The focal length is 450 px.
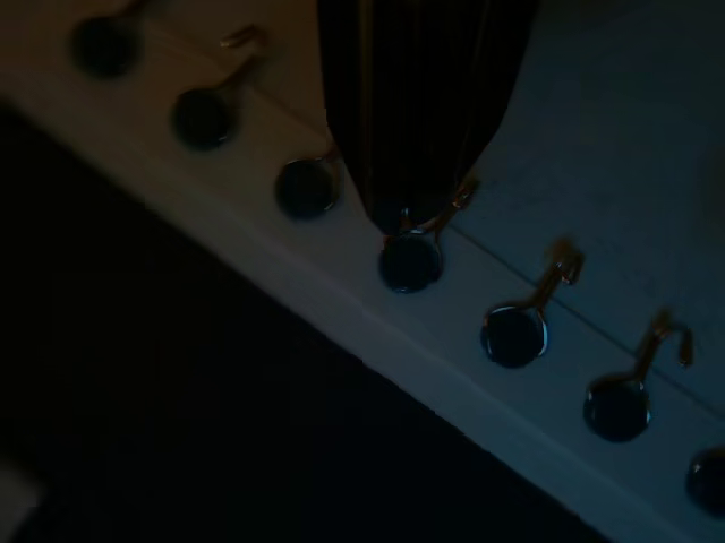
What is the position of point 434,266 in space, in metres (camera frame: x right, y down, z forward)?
(0.024, -0.004, 0.149)

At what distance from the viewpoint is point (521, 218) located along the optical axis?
5.88 inches

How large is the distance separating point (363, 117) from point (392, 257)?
80 millimetres

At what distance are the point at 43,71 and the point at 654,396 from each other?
0.233 meters

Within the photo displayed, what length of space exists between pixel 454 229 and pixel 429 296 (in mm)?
24

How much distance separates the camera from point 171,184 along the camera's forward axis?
0.501ft

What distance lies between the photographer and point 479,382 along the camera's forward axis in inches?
5.92

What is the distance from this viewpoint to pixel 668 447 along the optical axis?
0.147 m

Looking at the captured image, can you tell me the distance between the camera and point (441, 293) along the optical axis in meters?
0.150

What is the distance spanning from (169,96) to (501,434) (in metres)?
0.160

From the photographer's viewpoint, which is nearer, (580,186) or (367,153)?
(367,153)

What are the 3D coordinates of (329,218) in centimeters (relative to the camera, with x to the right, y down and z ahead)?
(-1.1, -2.0, 15.1)

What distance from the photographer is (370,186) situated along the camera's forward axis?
0.083 metres

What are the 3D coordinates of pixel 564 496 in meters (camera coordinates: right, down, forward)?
(0.068, 0.073, 0.150)

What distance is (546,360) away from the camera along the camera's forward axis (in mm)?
149

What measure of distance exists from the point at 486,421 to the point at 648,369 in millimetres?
56

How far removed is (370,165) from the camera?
79 mm

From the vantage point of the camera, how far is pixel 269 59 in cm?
15.0

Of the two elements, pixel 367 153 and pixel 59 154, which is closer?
pixel 367 153

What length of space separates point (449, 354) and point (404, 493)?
5.1 centimetres
